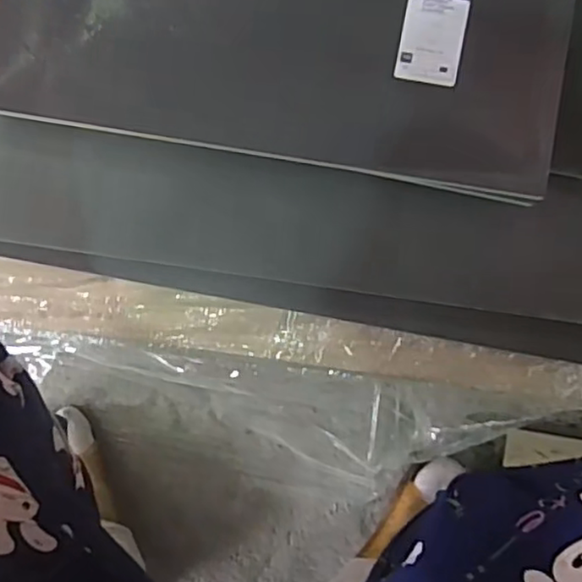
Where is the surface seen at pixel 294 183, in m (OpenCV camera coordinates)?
(0.001, -0.084, 0.485)

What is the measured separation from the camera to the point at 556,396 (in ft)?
1.660

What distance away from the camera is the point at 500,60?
1.436ft

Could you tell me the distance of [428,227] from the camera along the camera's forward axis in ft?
1.609

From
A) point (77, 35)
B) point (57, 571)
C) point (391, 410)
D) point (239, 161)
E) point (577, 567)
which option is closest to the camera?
point (577, 567)

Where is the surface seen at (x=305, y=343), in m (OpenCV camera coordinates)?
(0.009, 0.039, 0.503)

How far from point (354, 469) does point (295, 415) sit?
78mm

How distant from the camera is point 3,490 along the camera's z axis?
1.066 feet

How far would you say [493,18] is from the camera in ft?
1.421

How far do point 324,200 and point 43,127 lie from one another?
219 millimetres

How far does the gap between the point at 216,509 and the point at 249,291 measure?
0.868ft

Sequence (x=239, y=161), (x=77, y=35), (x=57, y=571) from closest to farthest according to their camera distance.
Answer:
(x=57, y=571)
(x=77, y=35)
(x=239, y=161)

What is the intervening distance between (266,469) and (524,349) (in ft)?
0.924

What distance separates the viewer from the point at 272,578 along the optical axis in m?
0.650

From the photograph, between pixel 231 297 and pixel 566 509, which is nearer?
pixel 566 509

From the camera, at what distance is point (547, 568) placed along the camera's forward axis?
0.927 feet

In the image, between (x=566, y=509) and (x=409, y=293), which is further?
(x=409, y=293)

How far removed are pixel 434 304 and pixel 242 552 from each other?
327mm

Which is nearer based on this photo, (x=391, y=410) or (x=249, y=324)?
(x=249, y=324)

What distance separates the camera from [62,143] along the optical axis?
456 millimetres

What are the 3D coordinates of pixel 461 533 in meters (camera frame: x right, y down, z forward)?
(0.078, 0.112, 0.323)

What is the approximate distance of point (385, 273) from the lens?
1.629 feet

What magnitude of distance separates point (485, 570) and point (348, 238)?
0.253m
